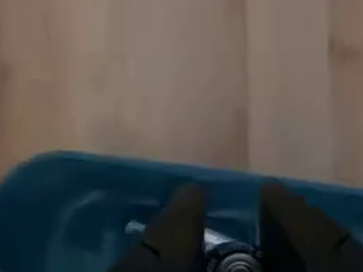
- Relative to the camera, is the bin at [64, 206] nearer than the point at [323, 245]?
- No.
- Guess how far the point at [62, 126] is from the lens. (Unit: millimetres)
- 233 millimetres.
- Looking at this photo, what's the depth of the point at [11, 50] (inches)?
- 9.2 inches.
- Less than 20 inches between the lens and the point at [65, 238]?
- Yes.
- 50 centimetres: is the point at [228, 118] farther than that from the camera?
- No.
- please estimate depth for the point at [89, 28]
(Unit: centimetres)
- 23.7 centimetres.
